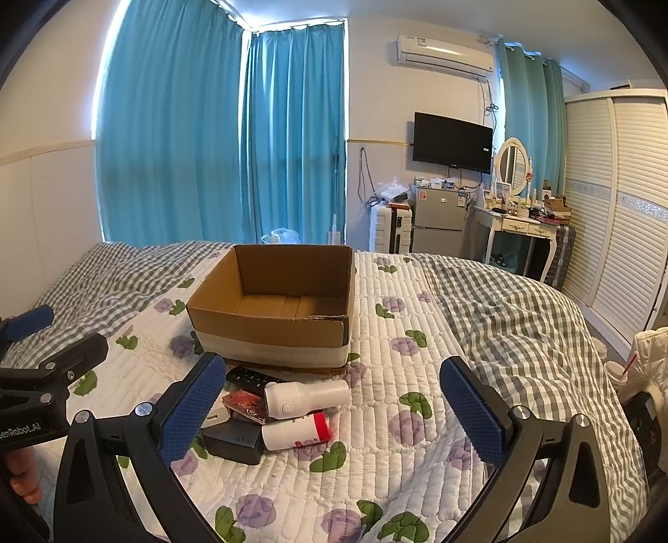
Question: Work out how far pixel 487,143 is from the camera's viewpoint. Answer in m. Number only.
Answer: 1.726

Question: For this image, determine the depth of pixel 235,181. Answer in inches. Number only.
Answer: 80.1

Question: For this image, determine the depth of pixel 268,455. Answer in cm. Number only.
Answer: 24.2

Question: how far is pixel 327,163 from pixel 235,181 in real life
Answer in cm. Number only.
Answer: 83.7

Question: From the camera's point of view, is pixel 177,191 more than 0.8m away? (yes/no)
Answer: yes

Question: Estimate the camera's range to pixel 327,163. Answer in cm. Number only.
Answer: 214.5

